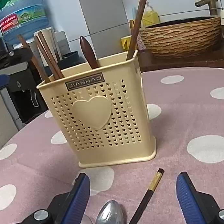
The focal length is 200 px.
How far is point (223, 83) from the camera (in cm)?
46.7
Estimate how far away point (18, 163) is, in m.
0.388
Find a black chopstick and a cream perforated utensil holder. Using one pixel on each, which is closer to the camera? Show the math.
Black chopstick: at (142, 205), depth ≈ 22.8 cm
Cream perforated utensil holder: at (100, 108), depth ≈ 26.0 cm
Compare the depths: 22.8 < 26.0
Closer: black chopstick
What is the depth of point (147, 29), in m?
0.744
